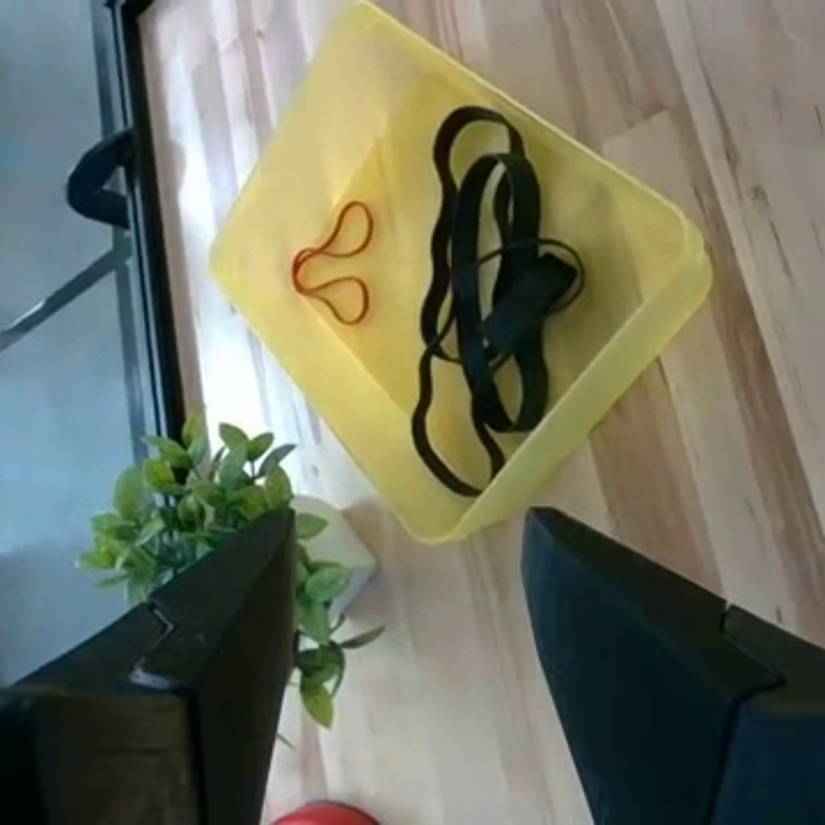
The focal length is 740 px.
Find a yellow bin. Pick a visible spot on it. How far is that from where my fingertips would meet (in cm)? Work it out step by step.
Where the fingertips would meet: at (424, 549), depth ≈ 11.0 cm
Yellow bin: at (303, 150), depth ≈ 46.4 cm
Ahead = object depth - fingertip depth = 46.4 - 11.0 = 35.4 cm
Right of the fingertips ≈ -4.3 cm
Down from the fingertips ≈ -18.7 cm
Distance = sqrt(ahead^2 + right^2 + down^2) = sqrt(35.4^2 + (-4.3)^2 + (-18.7)^2) = 40.3 cm
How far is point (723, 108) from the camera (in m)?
0.337
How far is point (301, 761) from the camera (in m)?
0.492
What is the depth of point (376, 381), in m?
0.466
